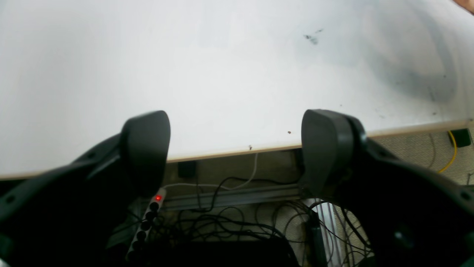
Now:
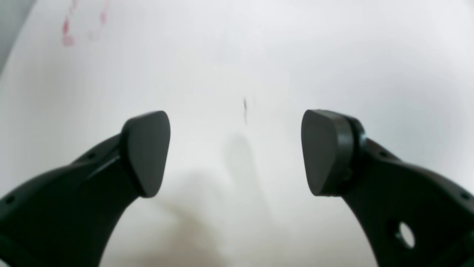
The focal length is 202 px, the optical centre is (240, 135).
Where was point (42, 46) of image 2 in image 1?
out of view
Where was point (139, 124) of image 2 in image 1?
on the gripper
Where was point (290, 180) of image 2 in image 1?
[262, 39]
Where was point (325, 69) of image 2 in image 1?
out of view
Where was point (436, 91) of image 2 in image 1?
out of view
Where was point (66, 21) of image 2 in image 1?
out of view
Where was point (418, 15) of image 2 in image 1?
out of view
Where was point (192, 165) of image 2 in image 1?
[169, 33]
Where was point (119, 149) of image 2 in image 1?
on the gripper
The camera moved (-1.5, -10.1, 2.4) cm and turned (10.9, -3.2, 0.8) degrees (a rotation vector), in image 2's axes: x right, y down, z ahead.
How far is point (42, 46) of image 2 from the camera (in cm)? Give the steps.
Same point in image 1: out of view, so can't triangulate
Estimated depth: about 37.9 cm
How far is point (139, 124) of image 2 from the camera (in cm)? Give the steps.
Same point in image 1: it moves with the camera, so can't triangulate
Estimated depth: about 8.1 cm
